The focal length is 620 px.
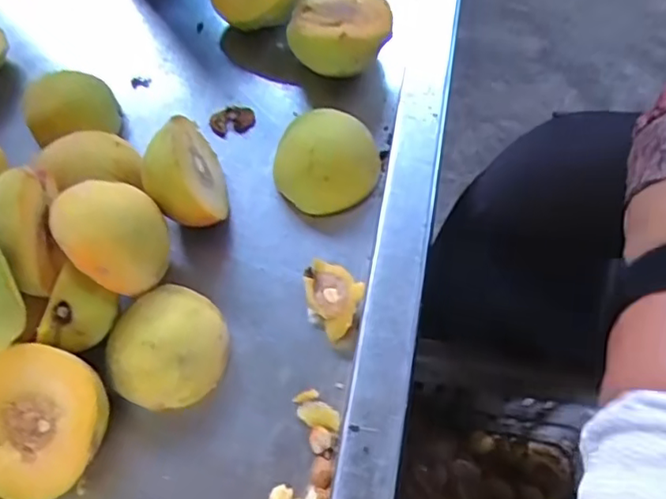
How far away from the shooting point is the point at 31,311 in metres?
0.31

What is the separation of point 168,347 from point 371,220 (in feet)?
0.45

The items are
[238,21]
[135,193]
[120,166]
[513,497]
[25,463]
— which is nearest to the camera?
[25,463]

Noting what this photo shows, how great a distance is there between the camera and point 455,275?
425 millimetres

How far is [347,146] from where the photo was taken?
35.7 cm

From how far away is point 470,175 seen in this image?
0.93 meters

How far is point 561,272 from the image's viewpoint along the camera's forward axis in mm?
401

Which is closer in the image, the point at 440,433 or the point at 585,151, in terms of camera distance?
the point at 585,151

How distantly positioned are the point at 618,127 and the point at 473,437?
407 millimetres

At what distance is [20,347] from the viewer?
0.30 m

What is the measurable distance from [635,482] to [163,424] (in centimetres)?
23.5

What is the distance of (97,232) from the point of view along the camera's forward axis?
0.29 metres

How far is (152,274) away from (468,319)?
0.753 feet

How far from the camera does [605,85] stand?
97.3cm

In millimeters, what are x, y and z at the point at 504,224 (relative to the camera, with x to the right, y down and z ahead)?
(107, -16, 385)

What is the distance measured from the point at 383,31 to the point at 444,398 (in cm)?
32.3

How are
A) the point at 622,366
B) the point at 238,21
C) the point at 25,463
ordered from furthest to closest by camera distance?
the point at 238,21, the point at 25,463, the point at 622,366

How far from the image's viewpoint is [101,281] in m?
0.30

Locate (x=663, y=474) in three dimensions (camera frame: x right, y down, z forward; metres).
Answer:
(0.083, 0.057, 0.155)

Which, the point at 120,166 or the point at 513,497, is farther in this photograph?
the point at 513,497

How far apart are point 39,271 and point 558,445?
54.1 cm

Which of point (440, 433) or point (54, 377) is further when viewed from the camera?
point (440, 433)

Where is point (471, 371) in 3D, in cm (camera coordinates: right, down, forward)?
(10.7, 9.4, 47.7)
